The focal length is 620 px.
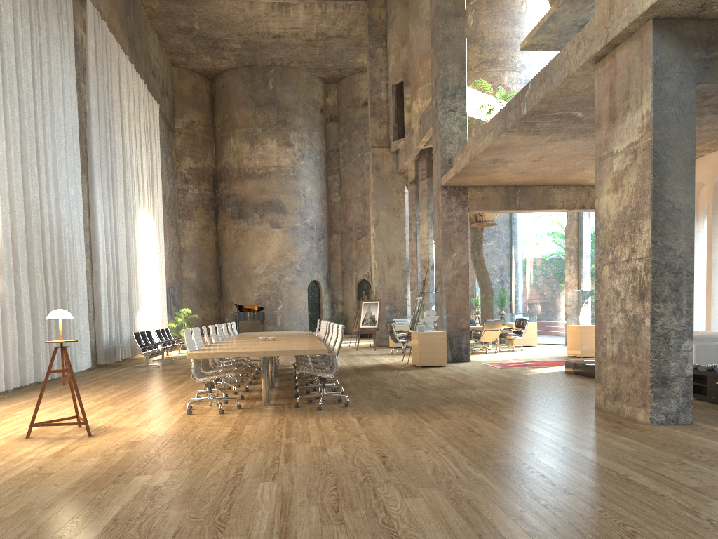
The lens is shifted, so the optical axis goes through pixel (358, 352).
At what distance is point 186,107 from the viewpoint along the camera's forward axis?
85.5 ft

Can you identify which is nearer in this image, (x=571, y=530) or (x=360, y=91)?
(x=571, y=530)

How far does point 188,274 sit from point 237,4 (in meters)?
10.6

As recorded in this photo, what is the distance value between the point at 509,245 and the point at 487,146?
10413 millimetres

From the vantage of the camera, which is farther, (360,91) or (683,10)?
(360,91)

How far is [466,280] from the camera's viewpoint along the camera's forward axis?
13.6 metres

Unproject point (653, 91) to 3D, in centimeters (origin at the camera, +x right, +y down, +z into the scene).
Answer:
(277, -246, 581)

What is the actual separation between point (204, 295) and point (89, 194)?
491 inches

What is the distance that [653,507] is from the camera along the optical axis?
3586 millimetres

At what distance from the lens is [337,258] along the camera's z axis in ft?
93.6

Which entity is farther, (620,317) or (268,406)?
(268,406)

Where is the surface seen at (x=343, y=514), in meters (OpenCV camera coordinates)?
(-0.09, 0.94, 3.61)

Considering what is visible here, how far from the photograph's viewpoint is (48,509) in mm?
3852

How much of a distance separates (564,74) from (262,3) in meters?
16.8

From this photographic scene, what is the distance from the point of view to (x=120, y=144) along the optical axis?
16.8 m

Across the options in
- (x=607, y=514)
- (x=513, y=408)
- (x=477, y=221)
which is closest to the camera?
(x=607, y=514)

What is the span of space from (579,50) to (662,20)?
1712 millimetres

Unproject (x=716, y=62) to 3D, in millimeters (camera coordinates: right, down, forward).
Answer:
(3394, -2760, 5855)

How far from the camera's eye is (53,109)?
39.2 ft

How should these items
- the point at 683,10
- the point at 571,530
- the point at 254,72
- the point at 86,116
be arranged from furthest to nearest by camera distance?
1. the point at 254,72
2. the point at 86,116
3. the point at 683,10
4. the point at 571,530

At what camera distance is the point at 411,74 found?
1794cm

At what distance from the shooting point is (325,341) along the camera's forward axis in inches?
406

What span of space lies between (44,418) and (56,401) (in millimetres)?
1677
